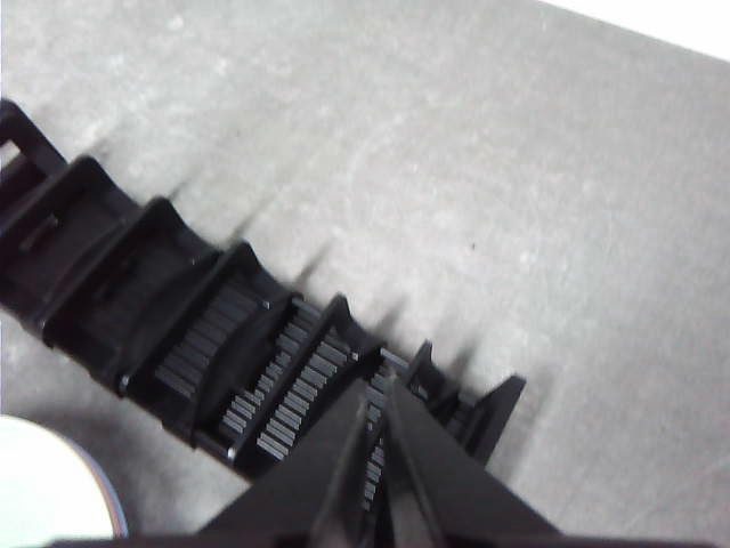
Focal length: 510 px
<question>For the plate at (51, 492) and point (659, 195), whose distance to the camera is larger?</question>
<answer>point (659, 195)</answer>
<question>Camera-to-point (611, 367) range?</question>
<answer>34.5 centimetres</answer>
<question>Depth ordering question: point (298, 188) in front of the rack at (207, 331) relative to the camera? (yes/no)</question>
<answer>no</answer>
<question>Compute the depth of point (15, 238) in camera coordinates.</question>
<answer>32.4 centimetres</answer>
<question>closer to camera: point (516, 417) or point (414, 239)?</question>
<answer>point (516, 417)</answer>
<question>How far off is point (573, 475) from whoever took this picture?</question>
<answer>31.5 centimetres</answer>
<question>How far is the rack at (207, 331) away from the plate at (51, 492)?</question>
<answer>13.0 centimetres</answer>
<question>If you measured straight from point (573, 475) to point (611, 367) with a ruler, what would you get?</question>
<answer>7.7 centimetres</answer>
